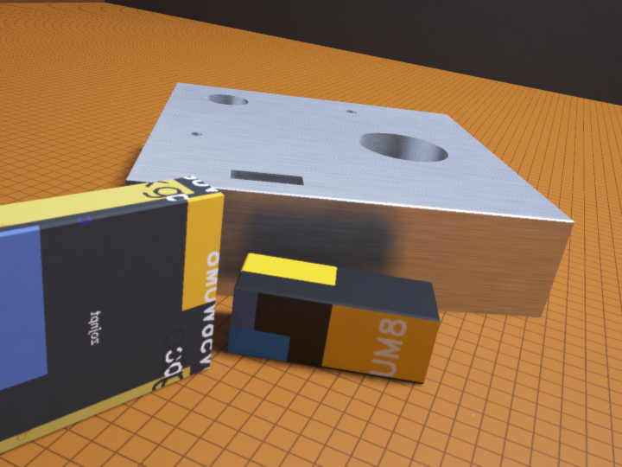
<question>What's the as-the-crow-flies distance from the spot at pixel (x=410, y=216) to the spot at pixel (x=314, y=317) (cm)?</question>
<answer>approximately 7 centimeters</answer>
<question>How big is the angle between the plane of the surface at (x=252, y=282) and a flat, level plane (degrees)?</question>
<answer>approximately 0°</answer>
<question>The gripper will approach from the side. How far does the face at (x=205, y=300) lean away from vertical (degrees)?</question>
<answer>approximately 0°</answer>
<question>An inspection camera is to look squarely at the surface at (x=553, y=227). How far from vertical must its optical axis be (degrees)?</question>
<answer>approximately 90°</answer>
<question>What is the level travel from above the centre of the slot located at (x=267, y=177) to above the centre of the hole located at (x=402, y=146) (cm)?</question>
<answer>approximately 11 centimeters</answer>
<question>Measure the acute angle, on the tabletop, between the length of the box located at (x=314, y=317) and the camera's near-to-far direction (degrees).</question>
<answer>approximately 89°</answer>
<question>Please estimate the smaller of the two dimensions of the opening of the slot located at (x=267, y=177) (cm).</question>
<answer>approximately 1 centimeter</answer>
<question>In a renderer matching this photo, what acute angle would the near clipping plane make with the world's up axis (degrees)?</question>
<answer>approximately 24°</answer>
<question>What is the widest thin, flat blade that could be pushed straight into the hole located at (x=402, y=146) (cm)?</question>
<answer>approximately 5 centimeters</answer>
